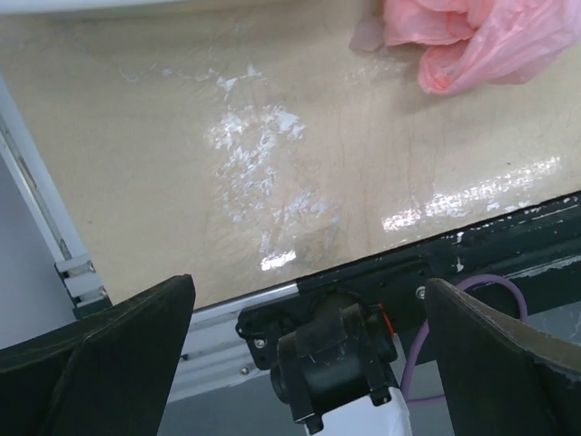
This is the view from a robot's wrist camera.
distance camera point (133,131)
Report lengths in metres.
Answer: Point (133,131) sits about 0.37 m away.
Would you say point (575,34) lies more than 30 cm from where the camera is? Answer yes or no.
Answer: no
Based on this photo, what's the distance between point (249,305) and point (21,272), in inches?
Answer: ~9 in
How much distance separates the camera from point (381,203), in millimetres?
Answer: 371 mm from the camera.
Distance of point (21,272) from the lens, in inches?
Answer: About 16 in from the camera.
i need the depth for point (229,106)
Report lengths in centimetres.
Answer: The depth is 36 cm.
